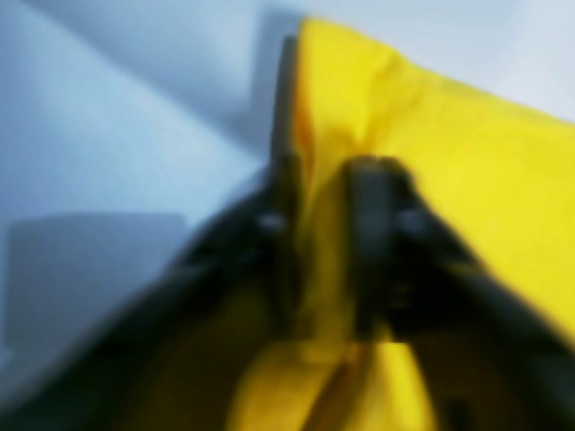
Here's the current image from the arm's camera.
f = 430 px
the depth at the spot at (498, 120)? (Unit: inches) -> 4.8
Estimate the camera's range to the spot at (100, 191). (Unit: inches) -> 5.4
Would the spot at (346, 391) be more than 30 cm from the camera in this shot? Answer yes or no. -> no
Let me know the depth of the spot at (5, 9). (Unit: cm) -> 14.1
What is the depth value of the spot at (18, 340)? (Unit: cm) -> 13.7
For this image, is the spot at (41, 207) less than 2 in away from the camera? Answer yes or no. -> no
